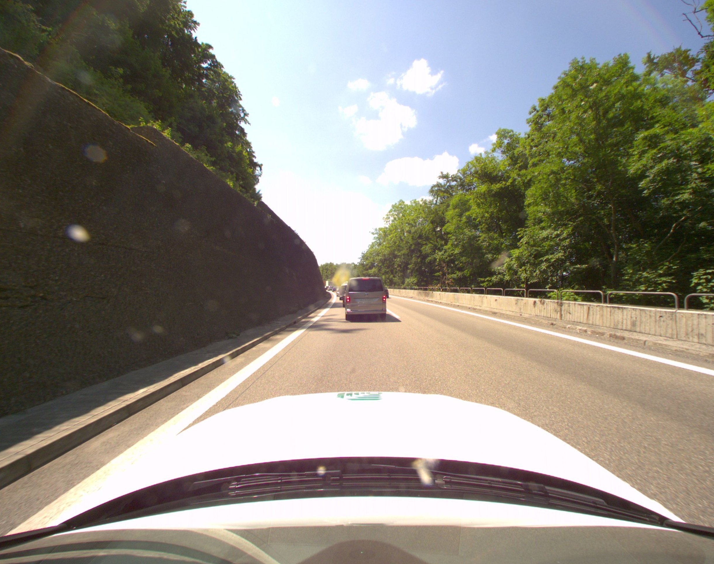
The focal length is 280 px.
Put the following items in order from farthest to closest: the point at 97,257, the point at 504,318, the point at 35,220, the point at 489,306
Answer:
the point at 489,306, the point at 504,318, the point at 97,257, the point at 35,220

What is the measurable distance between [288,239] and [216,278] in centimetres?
1384

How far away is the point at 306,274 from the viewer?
82.8 ft

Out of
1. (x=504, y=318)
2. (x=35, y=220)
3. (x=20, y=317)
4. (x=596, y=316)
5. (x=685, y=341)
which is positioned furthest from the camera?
(x=504, y=318)

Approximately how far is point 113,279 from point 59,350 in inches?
58.1

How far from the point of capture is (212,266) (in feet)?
27.0

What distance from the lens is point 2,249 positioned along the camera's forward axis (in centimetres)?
341

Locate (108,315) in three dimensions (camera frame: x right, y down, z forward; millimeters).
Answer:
(-3990, 537, 4496)

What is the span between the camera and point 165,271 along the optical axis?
20.0 ft

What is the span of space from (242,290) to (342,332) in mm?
3807

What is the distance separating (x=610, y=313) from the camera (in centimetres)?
850

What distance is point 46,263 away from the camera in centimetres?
382

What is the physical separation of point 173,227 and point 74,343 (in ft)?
12.5

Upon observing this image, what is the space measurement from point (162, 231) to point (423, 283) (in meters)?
48.6

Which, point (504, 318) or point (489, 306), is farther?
point (489, 306)

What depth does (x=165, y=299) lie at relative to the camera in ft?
19.3

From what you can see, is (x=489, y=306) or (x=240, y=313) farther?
(x=489, y=306)

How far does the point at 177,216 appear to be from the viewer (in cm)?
724

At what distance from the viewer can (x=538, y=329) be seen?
368 inches

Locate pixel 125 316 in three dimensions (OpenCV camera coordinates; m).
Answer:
(-3.95, 0.59, 4.77)

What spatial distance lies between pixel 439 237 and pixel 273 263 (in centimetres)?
3196

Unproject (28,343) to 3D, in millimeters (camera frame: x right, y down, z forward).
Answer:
(-3961, 731, 3372)

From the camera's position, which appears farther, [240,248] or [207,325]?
[240,248]
